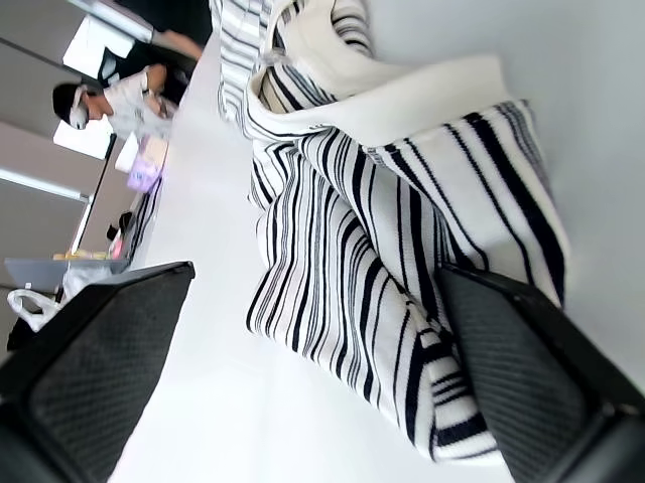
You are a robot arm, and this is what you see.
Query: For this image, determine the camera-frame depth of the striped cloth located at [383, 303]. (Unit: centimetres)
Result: Estimated at 10.2cm.
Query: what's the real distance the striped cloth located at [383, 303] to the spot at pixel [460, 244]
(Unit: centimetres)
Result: approx 3.2cm
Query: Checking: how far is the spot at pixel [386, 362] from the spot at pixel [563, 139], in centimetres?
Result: Around 8.8cm.
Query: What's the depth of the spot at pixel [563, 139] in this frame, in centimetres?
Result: Looks like 9.3cm.
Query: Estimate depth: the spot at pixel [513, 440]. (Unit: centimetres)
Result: It's roughly 6.3cm from the lens.
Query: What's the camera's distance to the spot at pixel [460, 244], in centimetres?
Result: Looks like 8.4cm.
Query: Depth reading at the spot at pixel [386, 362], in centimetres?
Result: 9.6cm, roughly.
